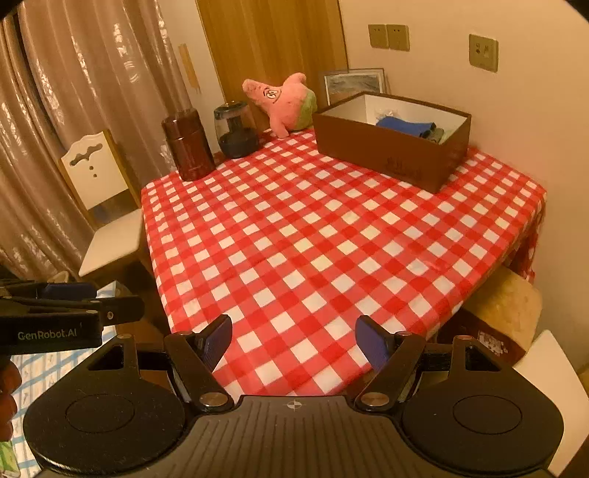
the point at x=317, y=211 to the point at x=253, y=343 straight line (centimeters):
29.1
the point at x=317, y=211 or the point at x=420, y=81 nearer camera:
point at x=317, y=211
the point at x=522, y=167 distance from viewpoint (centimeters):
50.3
